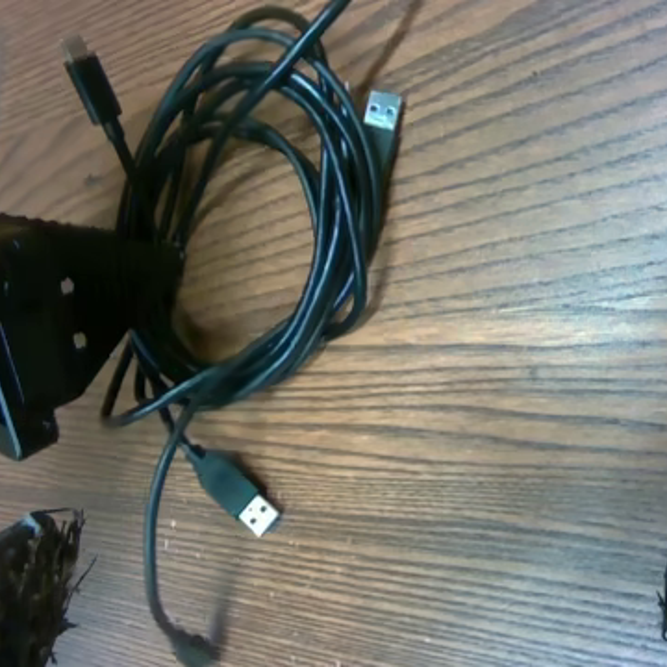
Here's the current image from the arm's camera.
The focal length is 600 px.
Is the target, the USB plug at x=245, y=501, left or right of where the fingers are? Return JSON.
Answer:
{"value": "left"}
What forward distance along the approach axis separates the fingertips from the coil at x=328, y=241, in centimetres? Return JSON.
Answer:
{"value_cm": 13.8}
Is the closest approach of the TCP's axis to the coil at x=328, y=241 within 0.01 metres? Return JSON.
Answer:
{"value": false}
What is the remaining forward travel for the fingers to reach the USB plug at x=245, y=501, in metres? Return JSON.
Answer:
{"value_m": 0.126}
